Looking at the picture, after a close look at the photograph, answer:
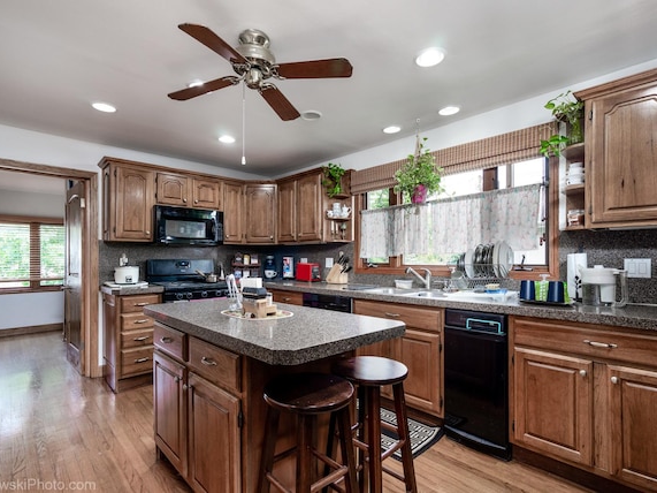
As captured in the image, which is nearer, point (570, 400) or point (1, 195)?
point (570, 400)

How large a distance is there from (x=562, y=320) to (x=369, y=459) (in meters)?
1.31

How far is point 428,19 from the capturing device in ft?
5.66

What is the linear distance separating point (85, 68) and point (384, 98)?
2.03 meters

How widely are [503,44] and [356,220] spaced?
2.21 meters

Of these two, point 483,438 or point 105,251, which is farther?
point 105,251

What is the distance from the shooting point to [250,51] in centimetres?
171

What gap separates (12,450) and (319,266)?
3050 mm

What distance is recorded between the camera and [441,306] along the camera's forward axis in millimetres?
2372

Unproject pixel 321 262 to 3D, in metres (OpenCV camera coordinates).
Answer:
(-0.09, 0.20, 4.28)

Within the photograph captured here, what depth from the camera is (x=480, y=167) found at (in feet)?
9.33

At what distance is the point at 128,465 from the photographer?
1.97 meters

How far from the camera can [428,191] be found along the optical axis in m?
3.06

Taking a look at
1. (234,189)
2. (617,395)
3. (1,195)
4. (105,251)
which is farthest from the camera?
(1,195)

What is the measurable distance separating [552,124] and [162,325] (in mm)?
2892

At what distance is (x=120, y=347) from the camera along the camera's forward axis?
3.05 meters

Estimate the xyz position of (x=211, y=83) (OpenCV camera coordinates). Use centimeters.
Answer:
(-61, -85, 174)

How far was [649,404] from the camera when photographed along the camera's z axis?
1651 millimetres

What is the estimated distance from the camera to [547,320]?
1.95m

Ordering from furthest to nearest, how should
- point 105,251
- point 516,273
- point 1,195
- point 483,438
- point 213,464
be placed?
point 1,195
point 105,251
point 516,273
point 483,438
point 213,464

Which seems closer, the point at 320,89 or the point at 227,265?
the point at 320,89

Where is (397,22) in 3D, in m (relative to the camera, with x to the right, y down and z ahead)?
(0.35, -1.15, 1.75)

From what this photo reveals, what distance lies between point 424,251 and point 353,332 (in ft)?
6.61
